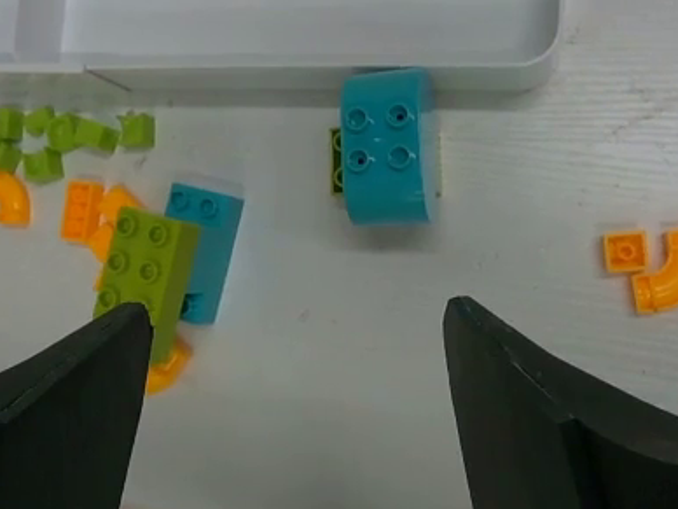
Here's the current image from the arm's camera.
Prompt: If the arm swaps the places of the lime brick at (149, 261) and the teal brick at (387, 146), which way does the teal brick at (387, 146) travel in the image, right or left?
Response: left

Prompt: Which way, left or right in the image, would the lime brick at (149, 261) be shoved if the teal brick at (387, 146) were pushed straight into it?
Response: left

